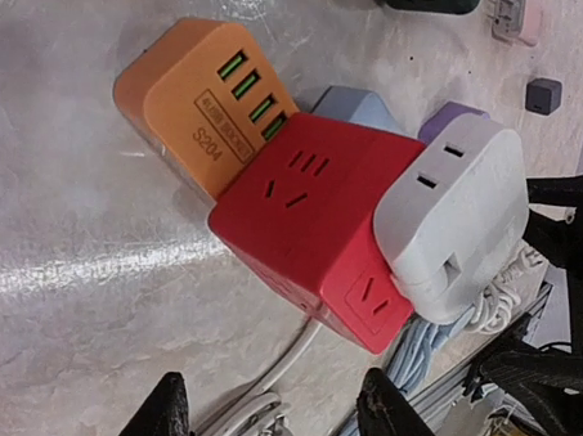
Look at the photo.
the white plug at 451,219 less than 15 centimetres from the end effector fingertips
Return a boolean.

True

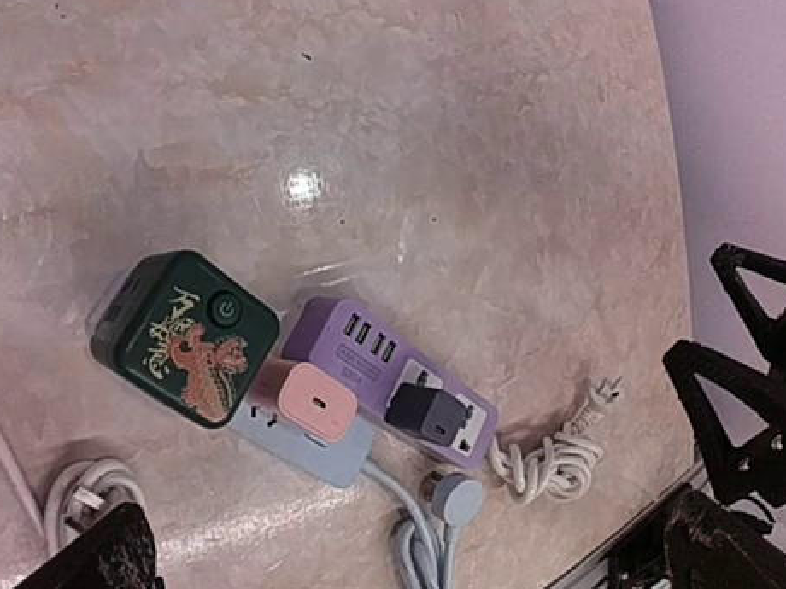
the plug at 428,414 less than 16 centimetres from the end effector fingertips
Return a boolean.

False

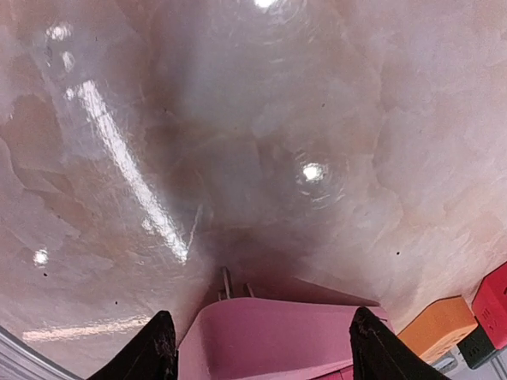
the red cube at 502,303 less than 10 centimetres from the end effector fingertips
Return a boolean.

False

